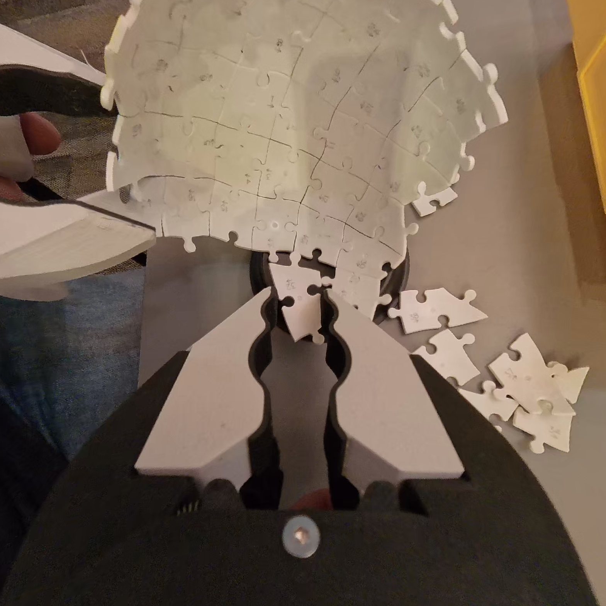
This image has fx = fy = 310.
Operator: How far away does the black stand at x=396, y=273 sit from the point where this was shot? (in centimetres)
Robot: 17 cm
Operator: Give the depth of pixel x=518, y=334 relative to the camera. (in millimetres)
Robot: 157 mm
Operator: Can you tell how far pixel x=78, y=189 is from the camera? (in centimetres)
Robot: 114 cm
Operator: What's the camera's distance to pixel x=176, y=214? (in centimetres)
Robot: 13 cm
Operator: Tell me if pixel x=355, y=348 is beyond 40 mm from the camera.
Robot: Yes
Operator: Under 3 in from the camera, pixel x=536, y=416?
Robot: No
